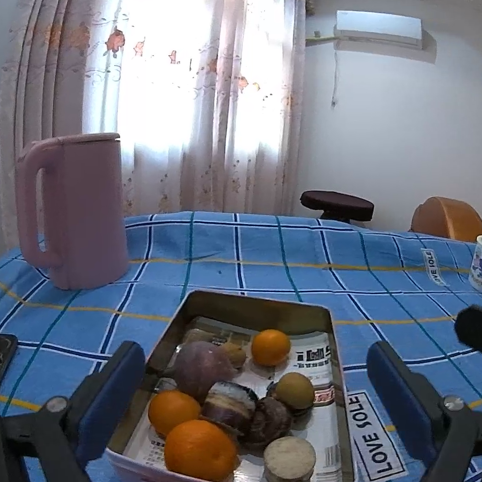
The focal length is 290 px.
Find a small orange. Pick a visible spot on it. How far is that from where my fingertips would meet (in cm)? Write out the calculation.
Where the fingertips would meet: at (253, 339), depth: about 13.1 cm
Small orange: at (271, 347), depth: about 25.4 cm
Forward = object depth - fingertip depth = 25.4 - 13.1 = 12.3 cm
Right of the fingertips: about 1.6 cm
Down from the fingertips: about 4.1 cm
Distance = sqrt(forward^2 + right^2 + down^2) = sqrt(12.3^2 + 1.6^2 + 4.1^2) = 13.1 cm
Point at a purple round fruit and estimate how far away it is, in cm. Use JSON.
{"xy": [202, 368], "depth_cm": 19.6}
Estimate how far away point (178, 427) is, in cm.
15.0
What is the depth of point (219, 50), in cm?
118.9
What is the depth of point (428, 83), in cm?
182.0
